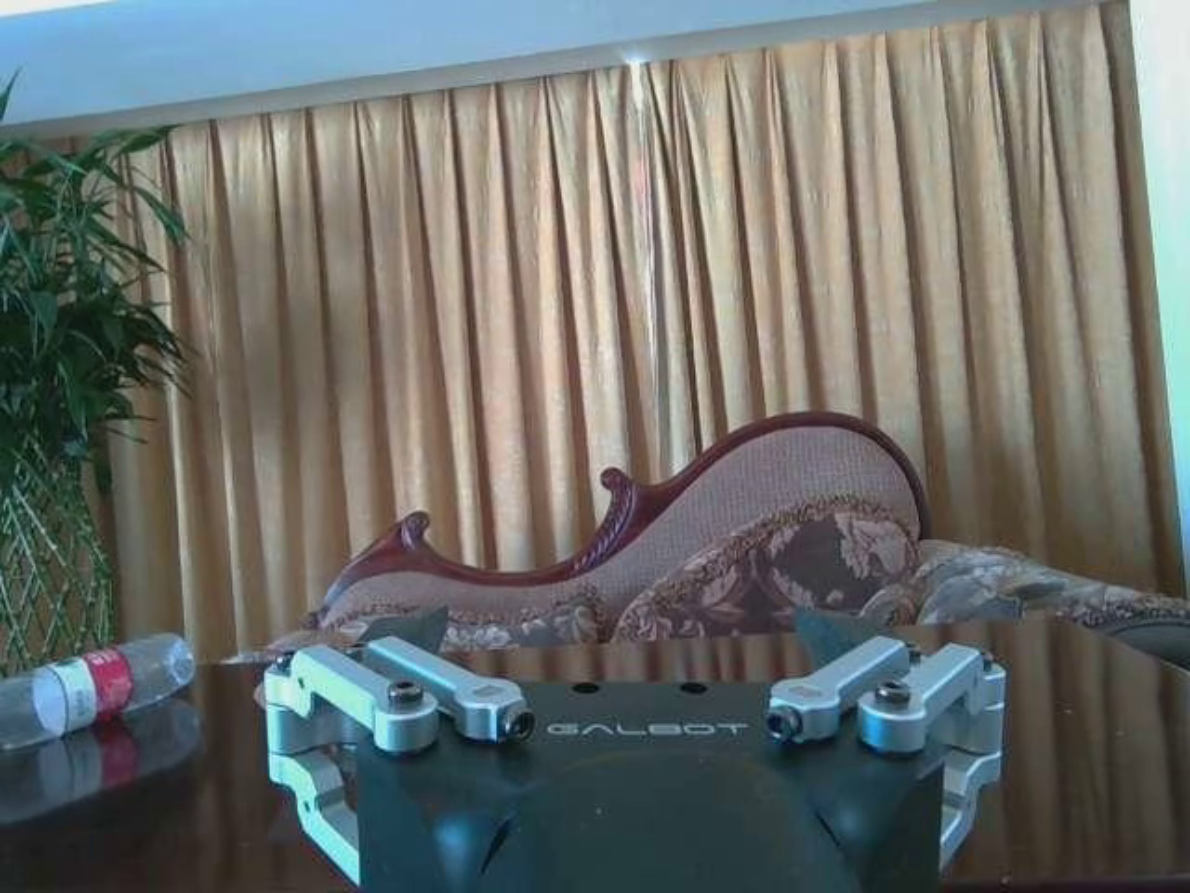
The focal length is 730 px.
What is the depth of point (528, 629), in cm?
175.8
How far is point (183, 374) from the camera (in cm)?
264.2
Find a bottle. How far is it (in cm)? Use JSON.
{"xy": [93, 687], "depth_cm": 65.2}
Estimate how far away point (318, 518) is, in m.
2.651
